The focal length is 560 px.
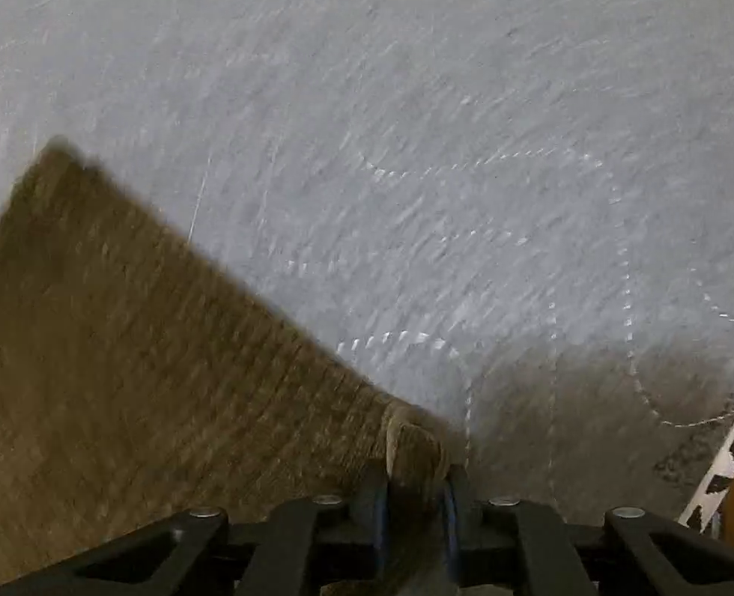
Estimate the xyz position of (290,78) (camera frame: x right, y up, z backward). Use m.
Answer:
(-0.035, 0.095, -0.229)

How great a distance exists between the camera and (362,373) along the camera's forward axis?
179mm

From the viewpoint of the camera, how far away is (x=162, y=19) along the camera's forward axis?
25.7 centimetres

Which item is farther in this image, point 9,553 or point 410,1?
point 410,1

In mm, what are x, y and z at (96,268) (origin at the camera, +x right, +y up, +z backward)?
(-108, 13, -205)

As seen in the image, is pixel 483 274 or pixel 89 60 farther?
pixel 89 60

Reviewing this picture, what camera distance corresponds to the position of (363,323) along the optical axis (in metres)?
0.185

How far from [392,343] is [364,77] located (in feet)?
0.384

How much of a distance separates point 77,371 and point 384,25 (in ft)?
0.640

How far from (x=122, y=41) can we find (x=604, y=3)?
0.804ft

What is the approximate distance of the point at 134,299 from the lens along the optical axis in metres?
0.199

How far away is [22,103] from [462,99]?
23.2 cm

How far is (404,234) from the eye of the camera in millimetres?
196

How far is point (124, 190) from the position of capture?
218mm

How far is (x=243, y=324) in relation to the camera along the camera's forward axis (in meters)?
0.190

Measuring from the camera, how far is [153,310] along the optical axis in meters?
0.196

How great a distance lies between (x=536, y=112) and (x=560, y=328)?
3.61 inches

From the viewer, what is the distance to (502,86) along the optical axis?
21.7 centimetres

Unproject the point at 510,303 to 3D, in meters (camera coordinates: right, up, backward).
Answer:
(0.048, -0.002, -0.182)

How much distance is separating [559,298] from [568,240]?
0.075ft
